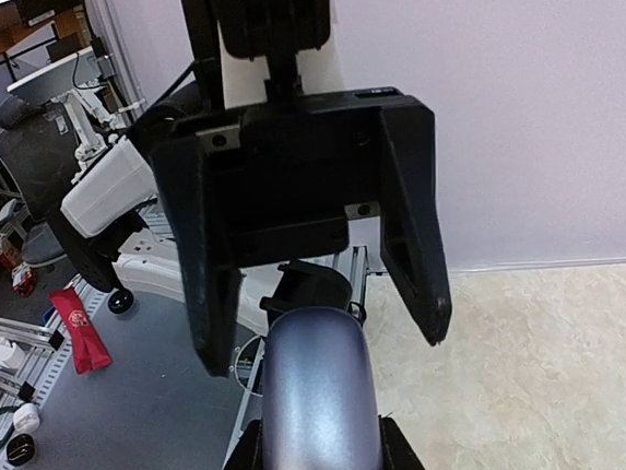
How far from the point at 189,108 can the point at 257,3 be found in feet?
0.451

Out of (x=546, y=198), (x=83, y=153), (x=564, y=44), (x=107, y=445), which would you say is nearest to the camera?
(x=564, y=44)

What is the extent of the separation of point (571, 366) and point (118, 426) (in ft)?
1.892

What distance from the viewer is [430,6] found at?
351 millimetres

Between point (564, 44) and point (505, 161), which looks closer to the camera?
point (564, 44)

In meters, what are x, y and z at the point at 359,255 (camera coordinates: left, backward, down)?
(-0.074, -0.581, 0.032)

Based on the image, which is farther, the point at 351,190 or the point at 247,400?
the point at 247,400

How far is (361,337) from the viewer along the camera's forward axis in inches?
3.41

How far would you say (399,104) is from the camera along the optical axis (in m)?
0.127

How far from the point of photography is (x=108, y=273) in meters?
0.379

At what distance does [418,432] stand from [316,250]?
0.294 metres

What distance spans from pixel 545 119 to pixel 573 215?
0.565 feet

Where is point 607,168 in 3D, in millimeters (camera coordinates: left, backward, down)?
(-424, -415, -99)

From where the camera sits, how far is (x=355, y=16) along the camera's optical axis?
0.377 meters

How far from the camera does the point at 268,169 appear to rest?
145 millimetres

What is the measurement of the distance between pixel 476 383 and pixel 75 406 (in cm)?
54.4

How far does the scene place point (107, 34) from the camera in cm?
39.4

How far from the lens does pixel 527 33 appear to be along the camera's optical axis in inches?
13.46

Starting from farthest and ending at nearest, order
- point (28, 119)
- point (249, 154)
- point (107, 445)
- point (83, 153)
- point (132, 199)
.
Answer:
1. point (28, 119)
2. point (83, 153)
3. point (107, 445)
4. point (132, 199)
5. point (249, 154)

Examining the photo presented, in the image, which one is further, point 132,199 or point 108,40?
point 108,40

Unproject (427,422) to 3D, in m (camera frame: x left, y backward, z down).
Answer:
(-0.123, -0.352, 0.200)

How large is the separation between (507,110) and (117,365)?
64.5 centimetres

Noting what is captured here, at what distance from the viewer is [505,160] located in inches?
17.71
